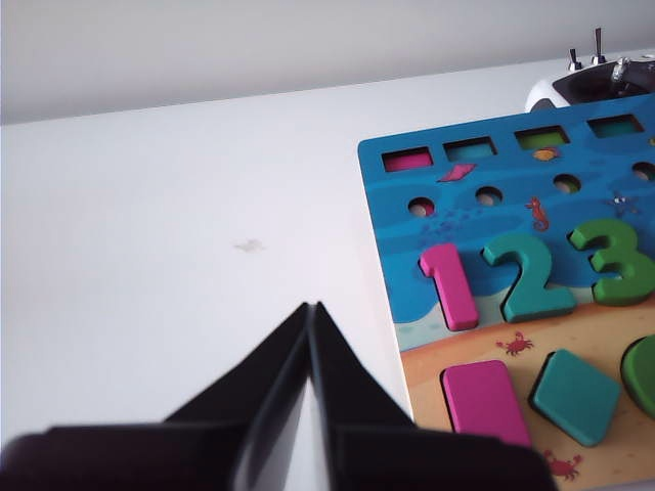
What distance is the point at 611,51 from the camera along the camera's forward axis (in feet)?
1.587

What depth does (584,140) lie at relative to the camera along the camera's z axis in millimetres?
238

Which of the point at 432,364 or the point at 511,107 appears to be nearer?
the point at 432,364

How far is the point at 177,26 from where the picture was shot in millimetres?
426

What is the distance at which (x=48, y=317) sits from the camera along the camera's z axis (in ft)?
0.837

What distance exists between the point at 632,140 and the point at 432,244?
12.3 centimetres

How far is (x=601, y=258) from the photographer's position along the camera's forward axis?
0.632 ft

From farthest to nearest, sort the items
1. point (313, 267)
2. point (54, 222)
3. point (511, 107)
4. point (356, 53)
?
point (356, 53), point (511, 107), point (54, 222), point (313, 267)

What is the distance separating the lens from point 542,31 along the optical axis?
1.523ft

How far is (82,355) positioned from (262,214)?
0.439ft

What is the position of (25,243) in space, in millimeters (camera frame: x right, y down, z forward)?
(-210, -2, 315)

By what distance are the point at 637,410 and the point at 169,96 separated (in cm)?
45.5

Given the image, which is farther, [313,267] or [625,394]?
[313,267]

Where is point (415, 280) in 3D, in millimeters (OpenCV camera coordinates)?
(34, 15, 198)

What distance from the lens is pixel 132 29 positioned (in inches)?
16.65

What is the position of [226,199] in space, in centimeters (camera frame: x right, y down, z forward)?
(-7.8, -3.3, 33.0)

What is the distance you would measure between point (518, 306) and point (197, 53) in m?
0.389

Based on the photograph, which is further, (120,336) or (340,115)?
(340,115)

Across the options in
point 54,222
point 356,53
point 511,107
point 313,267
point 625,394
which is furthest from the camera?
point 356,53

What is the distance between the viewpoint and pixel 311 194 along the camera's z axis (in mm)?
323

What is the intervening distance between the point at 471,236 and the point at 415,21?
318 millimetres

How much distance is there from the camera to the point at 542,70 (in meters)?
0.465

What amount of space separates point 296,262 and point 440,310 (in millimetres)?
103
